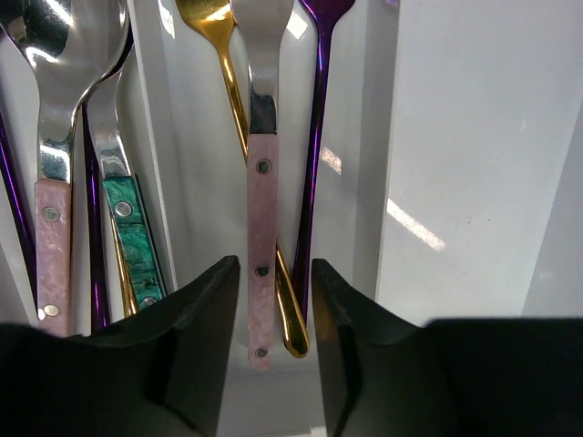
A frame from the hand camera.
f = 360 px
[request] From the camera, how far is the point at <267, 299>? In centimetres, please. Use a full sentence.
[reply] Along the camera's viewing axis, the point at <267, 299> is 16.3 centimeters out.
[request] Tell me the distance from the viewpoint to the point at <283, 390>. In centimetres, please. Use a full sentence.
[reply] The point at <283, 390> is at a depth of 18.7 centimeters.
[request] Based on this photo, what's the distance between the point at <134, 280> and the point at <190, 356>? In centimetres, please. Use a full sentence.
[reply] The 3D distance between the point at <134, 280> and the point at <190, 356> comes to 8.3 centimeters.
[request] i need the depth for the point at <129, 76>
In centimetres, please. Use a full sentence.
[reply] The depth of the point at <129, 76> is 12.7 centimeters.
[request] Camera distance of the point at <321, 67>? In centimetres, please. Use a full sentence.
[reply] The point at <321, 67> sits 13.5 centimeters from the camera.
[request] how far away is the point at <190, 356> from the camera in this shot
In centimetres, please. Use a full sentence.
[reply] The range from the camera to the point at <190, 356> is 8.0 centimeters.
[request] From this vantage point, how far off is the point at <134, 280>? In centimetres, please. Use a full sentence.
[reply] The point at <134, 280> has a depth from the camera of 15.1 centimeters.
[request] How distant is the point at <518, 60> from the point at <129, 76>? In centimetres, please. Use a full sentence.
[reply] The direct distance between the point at <129, 76> and the point at <518, 60> works out to 15.4 centimeters.
